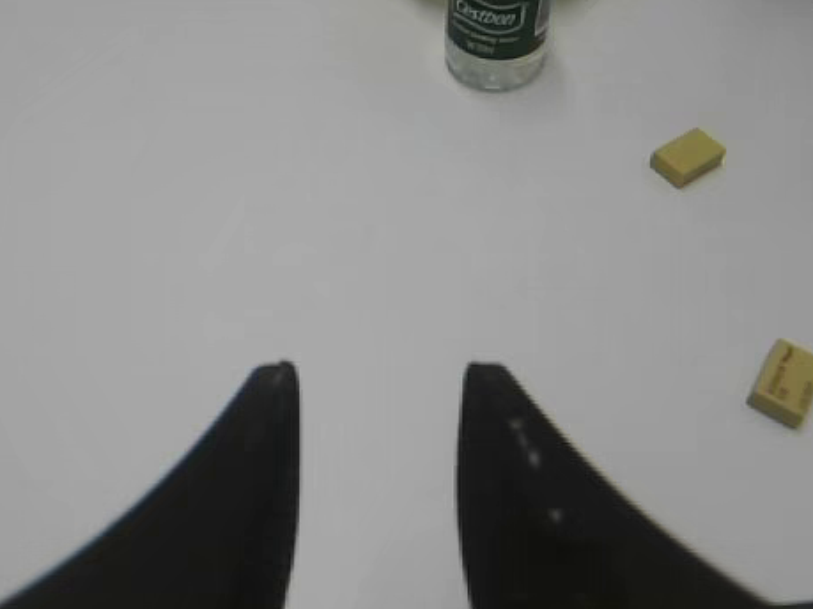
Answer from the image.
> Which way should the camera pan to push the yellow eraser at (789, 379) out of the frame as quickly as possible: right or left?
left
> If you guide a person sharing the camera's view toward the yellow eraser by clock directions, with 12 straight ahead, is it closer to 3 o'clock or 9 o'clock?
3 o'clock
